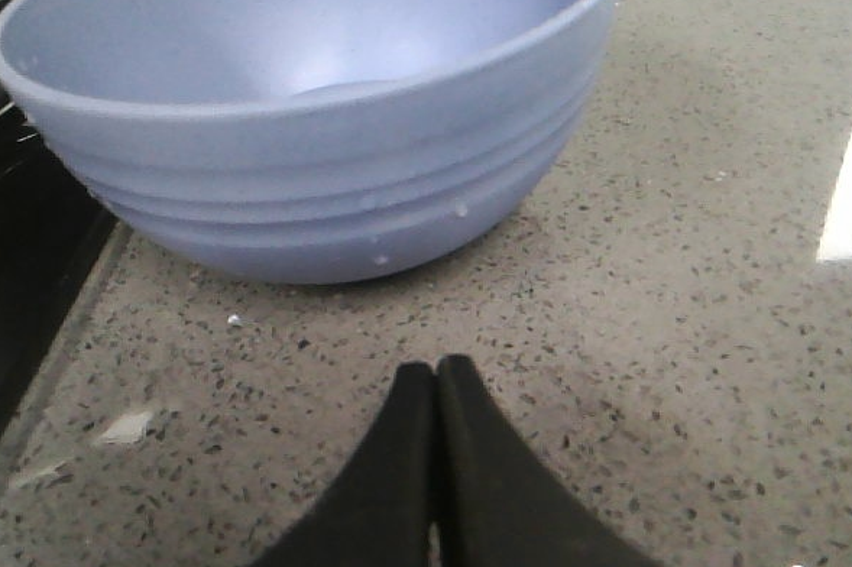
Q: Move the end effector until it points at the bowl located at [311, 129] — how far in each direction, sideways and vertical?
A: Left: 2.2 centimetres, up: 4.3 centimetres
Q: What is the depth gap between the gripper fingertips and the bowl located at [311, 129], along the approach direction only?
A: 1.9 centimetres
